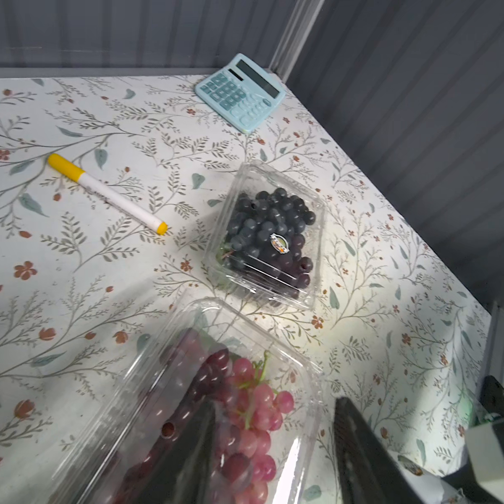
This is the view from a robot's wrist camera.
how far forward along the gripper's axis is the yellow-capped marker near <56, 160> relative to the finger tips
Round it.
Answer: Roughly 25 cm
Is the yellow-capped marker near <56, 160> located on the left relative to the gripper in this image?
Answer: Yep
Distance from the jaw tips to the round label near <279, 244> along the approach axis? Round it.
Answer: Roughly 22 cm
Is the robot's tool lined up with the round label near <279, 244>, allowing 3 cm of error?
Answer: Nope
